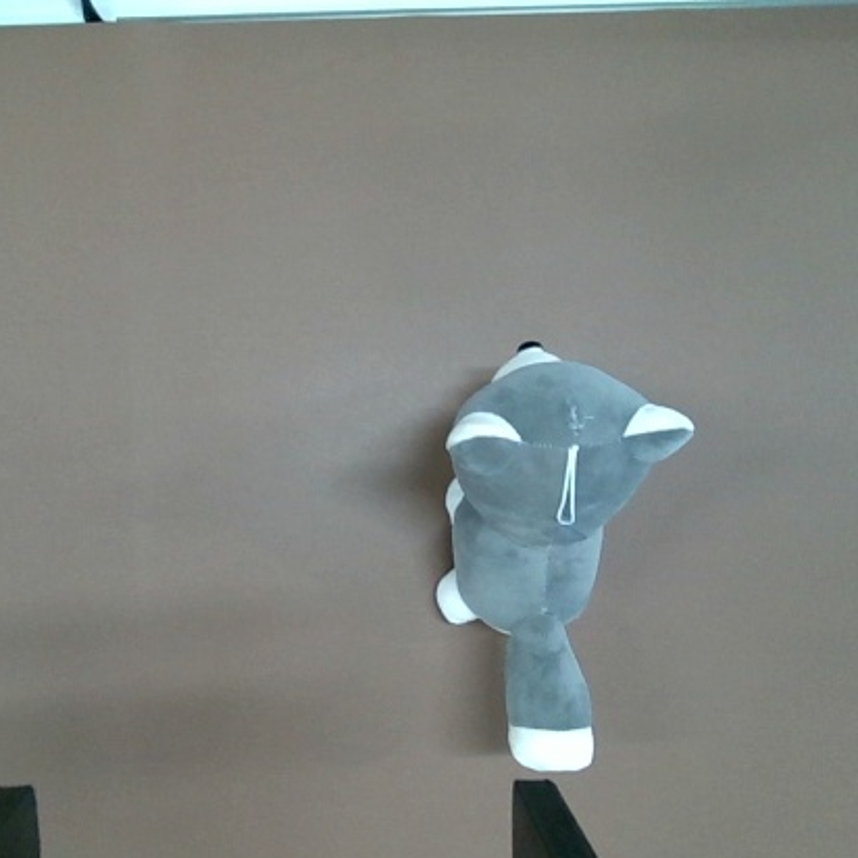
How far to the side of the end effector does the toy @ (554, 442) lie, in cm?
Right by 14.0cm.

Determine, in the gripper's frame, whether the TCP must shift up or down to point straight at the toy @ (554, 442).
Up.

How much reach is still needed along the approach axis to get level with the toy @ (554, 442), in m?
0.297m.

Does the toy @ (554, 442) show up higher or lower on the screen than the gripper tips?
Higher.

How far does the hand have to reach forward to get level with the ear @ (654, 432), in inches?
11.6in.

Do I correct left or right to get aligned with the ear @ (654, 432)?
Right.

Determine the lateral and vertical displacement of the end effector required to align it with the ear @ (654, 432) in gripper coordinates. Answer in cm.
Right by 19.6cm / up by 6.6cm.

